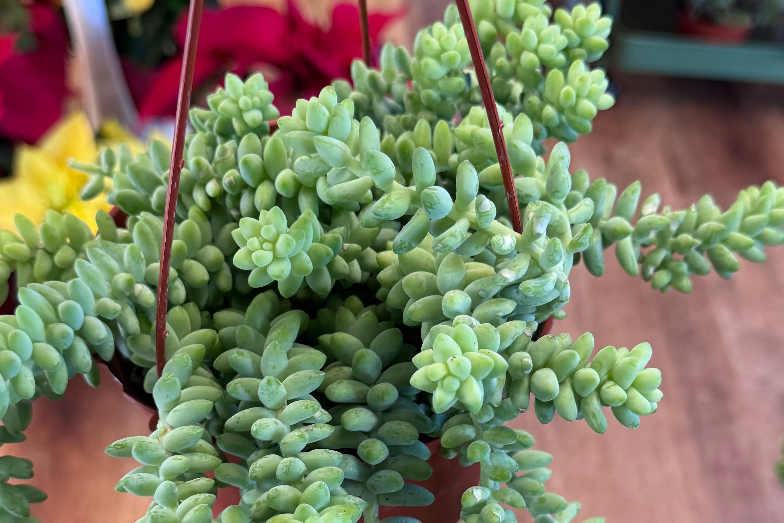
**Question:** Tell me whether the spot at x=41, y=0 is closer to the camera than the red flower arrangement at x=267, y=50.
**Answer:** no

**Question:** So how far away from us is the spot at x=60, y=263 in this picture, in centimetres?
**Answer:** about 94 cm

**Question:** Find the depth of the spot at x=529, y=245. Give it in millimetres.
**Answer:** about 866 mm

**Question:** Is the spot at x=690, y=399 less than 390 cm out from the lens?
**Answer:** yes

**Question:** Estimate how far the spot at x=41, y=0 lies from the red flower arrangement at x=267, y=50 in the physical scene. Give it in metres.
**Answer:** about 0.46 m

